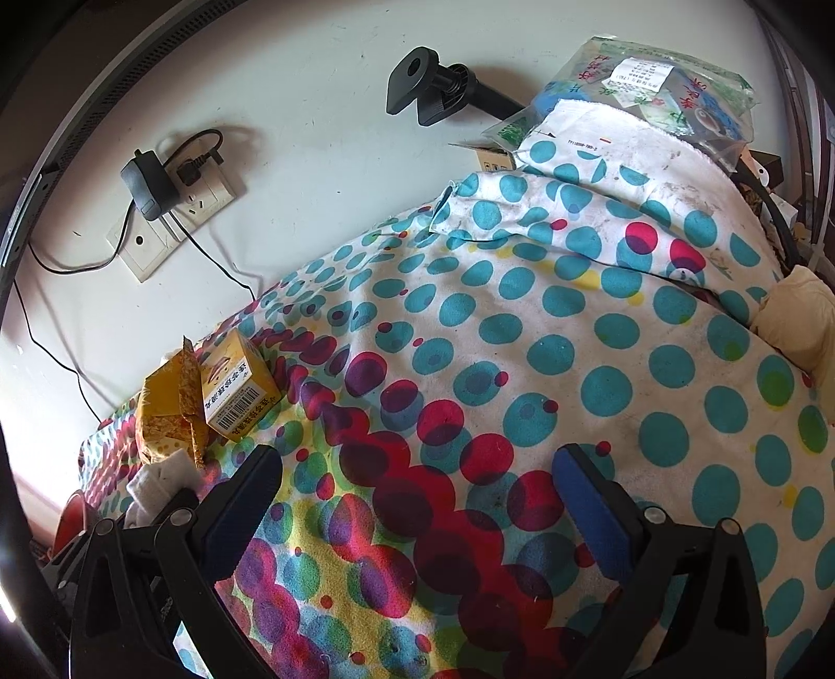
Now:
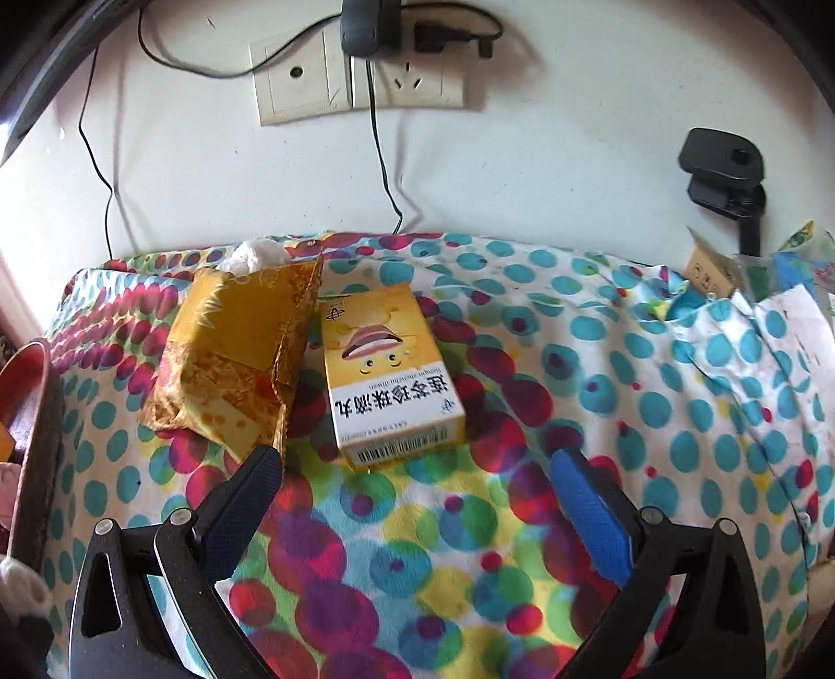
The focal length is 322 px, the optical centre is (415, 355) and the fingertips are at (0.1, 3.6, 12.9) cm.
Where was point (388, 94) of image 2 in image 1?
[191, 221]
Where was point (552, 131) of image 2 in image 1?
[296, 167]
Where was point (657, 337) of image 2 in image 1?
[430, 245]
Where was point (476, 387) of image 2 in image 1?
[282, 360]
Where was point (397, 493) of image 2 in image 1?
[255, 442]
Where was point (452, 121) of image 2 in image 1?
[236, 209]
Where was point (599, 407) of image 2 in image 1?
[359, 324]
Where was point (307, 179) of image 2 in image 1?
[185, 299]
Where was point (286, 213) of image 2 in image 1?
[188, 327]
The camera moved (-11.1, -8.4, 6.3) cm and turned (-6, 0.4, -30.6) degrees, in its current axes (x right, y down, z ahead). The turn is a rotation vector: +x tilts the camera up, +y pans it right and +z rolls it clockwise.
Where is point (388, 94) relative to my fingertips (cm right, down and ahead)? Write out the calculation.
Match in image 1: (191, 221)
Lens distortion: too large to triangulate
Estimated depth ≈ 17.9 cm
Right of the camera ≈ -2.0 cm
Down from the camera ≈ -19.2 cm
From the fingertips = (right, down, depth) − fingertips = (-2.0, -19.2, 17.9) − (0.1, 3.6, 12.9) = (-2.1, -22.8, 5.0) cm
Is that point where the fingertips would close? no
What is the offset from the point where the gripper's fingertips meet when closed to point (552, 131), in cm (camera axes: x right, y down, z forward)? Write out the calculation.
Match in image 1: (296, 167)
Lens distortion: too large to triangulate
Estimated depth ≈ 19.0 cm
Right of the camera ≈ 10.7 cm
Down from the camera ≈ -17.5 cm
From the fingertips = (right, down, depth) − fingertips = (10.7, -17.5, 19.0) − (0.1, 3.6, 12.9) = (10.6, -21.1, 6.1) cm
Is that point where the fingertips would close? no
